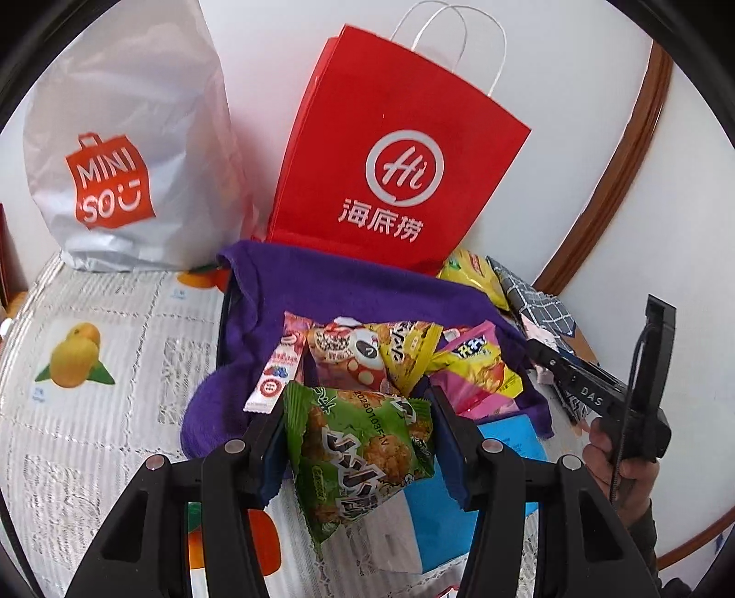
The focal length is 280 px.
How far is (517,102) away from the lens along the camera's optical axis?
306 millimetres

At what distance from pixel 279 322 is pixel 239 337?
6.2 cm

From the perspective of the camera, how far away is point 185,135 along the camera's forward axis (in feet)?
0.470

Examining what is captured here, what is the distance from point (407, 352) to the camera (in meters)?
0.234

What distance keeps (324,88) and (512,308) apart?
0.445 m

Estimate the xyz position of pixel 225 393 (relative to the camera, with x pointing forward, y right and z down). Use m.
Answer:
(0.153, -0.083, 0.045)

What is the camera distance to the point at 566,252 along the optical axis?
0.565 meters

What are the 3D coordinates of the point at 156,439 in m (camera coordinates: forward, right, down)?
(0.139, -0.138, 0.080)

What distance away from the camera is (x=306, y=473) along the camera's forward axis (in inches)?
3.18

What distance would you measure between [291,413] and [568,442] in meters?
0.400

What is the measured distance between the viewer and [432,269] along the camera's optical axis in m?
0.360

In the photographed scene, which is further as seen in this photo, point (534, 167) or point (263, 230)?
point (534, 167)

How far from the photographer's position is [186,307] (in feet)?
0.723

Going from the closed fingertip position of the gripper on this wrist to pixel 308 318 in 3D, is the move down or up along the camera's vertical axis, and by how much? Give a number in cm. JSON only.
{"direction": "up", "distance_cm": 3.6}

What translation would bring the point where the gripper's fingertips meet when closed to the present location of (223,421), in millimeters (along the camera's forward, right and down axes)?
(9, -79, 23)

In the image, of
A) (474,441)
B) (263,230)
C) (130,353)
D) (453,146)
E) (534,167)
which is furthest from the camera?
(534,167)

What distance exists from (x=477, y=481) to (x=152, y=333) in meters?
0.244

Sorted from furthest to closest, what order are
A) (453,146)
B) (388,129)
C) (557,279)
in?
(557,279)
(453,146)
(388,129)

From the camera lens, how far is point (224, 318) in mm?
194

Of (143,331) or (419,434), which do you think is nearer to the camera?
(419,434)

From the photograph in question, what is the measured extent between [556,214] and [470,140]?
17.22 inches

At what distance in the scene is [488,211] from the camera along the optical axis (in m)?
0.463

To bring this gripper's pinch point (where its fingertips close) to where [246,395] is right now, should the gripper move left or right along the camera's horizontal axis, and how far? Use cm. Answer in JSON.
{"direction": "left", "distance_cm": 7.5}

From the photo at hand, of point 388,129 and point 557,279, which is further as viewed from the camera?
point 557,279

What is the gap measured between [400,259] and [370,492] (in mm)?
288

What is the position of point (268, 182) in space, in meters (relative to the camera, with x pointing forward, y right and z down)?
(0.331, -0.125, -0.183)

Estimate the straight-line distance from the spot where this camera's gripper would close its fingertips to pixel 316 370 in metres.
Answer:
0.078
